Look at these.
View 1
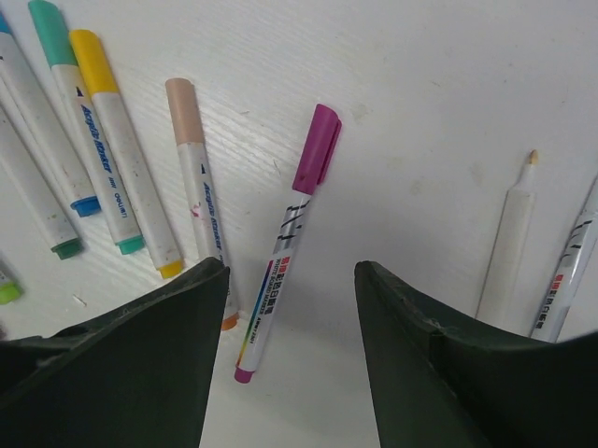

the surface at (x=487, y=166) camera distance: 18.2 cm
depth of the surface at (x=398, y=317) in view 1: 8.9 cm
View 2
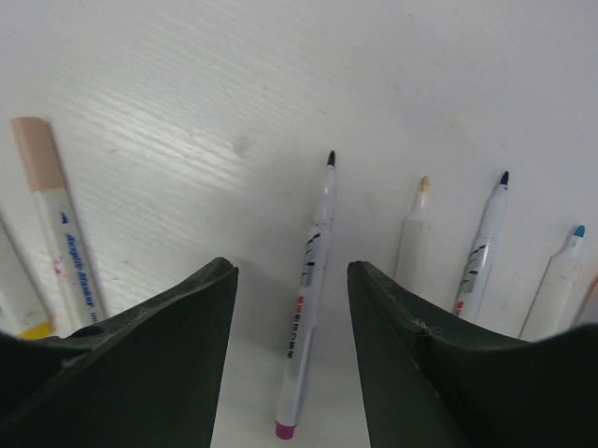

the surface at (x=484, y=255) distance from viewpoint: 17.7 cm
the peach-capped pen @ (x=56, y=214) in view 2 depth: 15.1 cm
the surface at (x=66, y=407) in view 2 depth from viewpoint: 4.6 cm
